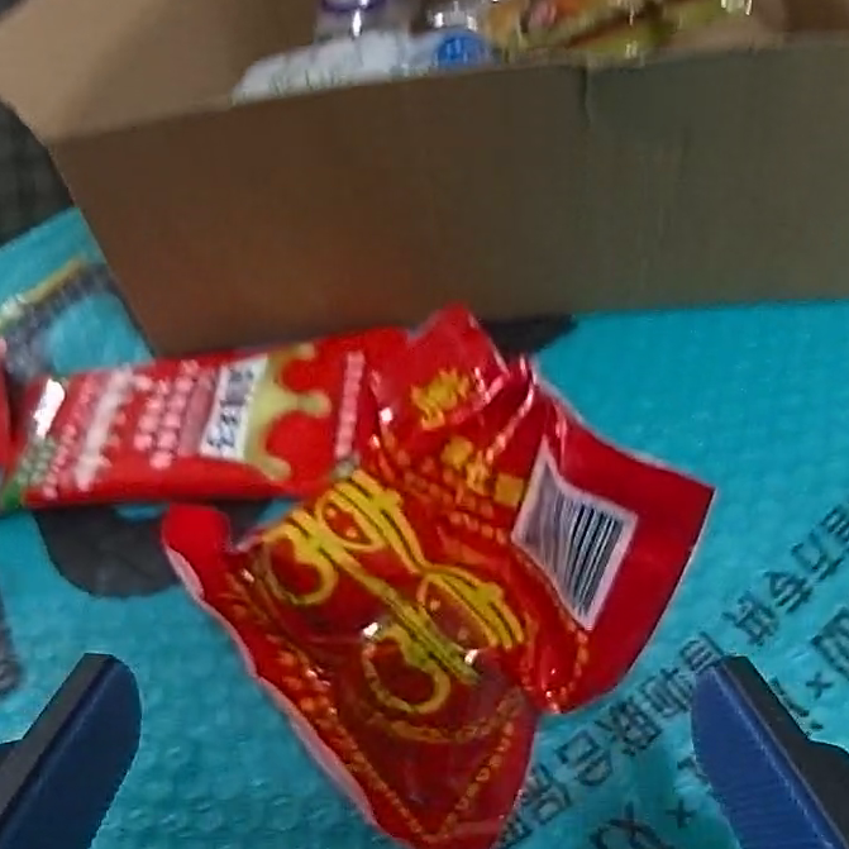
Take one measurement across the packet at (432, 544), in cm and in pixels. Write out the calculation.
Actual size ≈ 7.8 cm
Edge pixels: (294, 727), (550, 391)
Size in pixels = √((550 − 294)² + (727 − 391)²) = 422 px
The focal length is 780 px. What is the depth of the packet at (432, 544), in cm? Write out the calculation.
Distance from the camera = focal length × actual size / size in pixels = 780 × 7.8 / 422 = 14.4 cm
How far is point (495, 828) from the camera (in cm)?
13.3
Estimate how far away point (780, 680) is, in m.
0.15
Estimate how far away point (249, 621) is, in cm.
15.0
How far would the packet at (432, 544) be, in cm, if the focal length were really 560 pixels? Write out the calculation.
Distance from the camera = focal length × actual size / size in pixels = 560 × 7.8 / 422 = 10.4 cm
